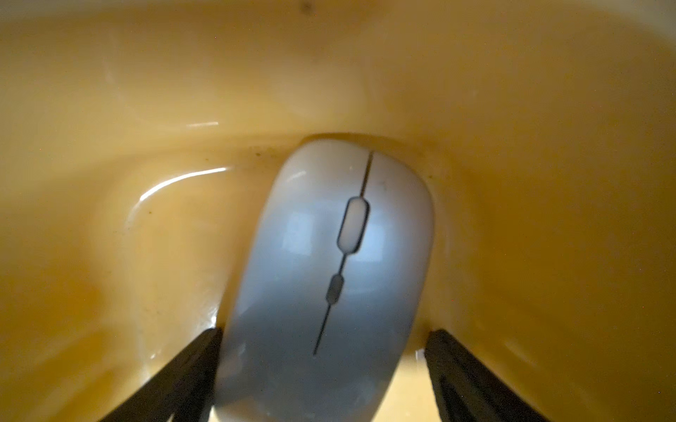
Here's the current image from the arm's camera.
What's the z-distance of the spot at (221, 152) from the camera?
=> 8.0 cm
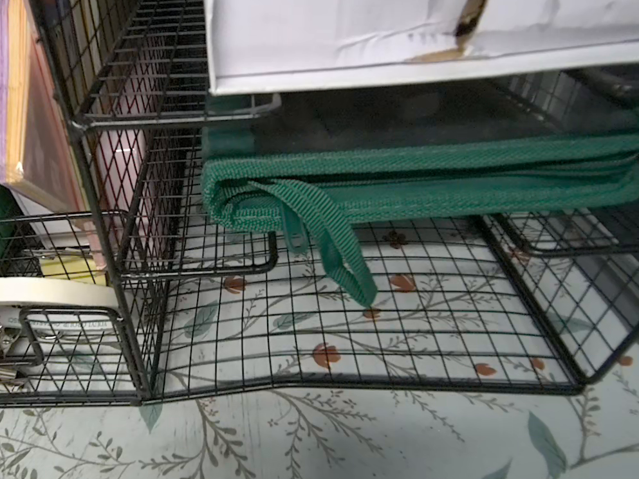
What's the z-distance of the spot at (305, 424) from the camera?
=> 21.7 cm
